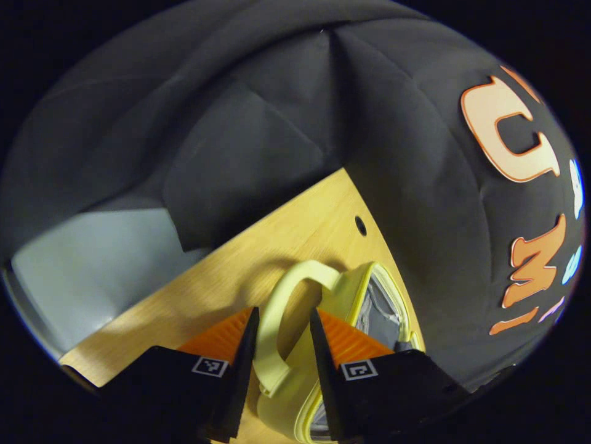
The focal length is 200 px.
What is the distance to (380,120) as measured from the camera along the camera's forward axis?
0.433 metres

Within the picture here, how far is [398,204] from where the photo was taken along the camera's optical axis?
54.6 cm

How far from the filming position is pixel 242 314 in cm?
12.0

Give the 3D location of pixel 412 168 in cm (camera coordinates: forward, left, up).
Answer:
(45.8, -32.5, 16.8)

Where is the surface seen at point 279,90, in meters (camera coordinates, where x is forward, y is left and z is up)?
(0.453, 0.042, 0.435)

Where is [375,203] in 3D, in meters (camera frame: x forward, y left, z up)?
(0.594, -0.256, 0.067)

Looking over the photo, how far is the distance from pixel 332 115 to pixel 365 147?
5.70 inches

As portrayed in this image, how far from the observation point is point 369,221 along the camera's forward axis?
57.9 cm

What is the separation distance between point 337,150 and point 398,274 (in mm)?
549

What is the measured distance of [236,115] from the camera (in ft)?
1.672

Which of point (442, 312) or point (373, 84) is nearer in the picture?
point (373, 84)

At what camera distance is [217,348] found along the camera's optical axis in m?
0.076

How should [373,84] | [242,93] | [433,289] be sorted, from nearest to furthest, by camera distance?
1. [373,84]
2. [242,93]
3. [433,289]

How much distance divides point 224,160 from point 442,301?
104.6 centimetres

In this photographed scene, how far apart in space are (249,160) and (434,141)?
1.841ft

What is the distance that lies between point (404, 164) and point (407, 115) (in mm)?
160

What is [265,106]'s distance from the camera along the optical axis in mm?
497

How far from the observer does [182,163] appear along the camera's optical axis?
543 millimetres

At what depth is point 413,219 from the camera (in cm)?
53.7

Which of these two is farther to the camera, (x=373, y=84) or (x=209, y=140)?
(x=209, y=140)

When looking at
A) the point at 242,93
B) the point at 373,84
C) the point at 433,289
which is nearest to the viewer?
the point at 373,84

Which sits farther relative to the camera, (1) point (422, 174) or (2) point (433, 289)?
(2) point (433, 289)

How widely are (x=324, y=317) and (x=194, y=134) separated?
63.1 centimetres
